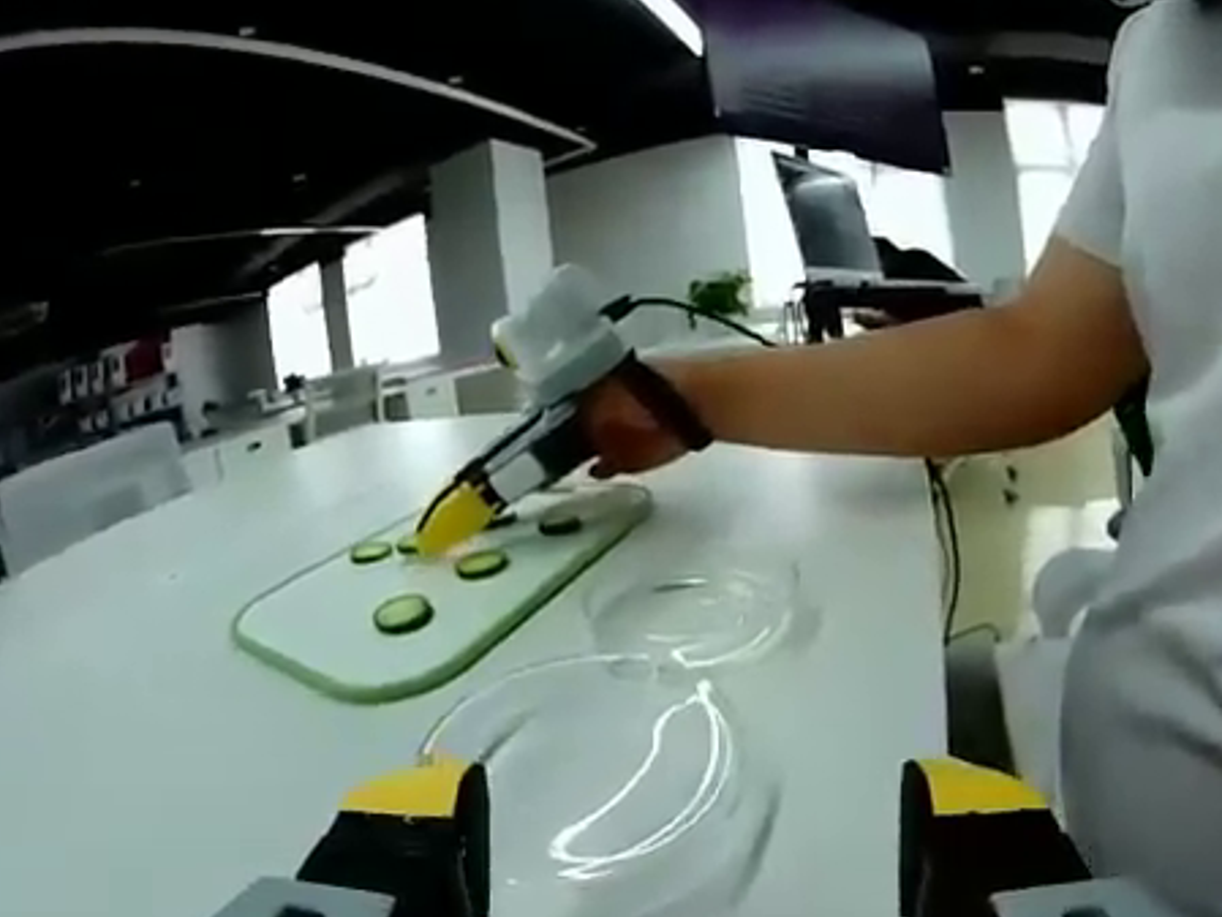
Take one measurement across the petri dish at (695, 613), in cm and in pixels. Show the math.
Physical size ≈ 10.0 cm
Opposite edges: (586, 612), (793, 612)
Size in pixels = 793 - 586 = 207 px
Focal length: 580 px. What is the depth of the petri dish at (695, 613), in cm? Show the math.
Depth = focal length · physical size / size in pixels = 580 · 10.0 / 207 = 28.0 cm
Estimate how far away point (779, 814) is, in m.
0.145
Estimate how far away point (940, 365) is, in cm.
31.3
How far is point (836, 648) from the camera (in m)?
0.224
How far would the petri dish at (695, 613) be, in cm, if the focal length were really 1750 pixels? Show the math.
Depth = focal length · physical size / size in pixels = 1750 · 10.0 / 207 = 84.5 cm
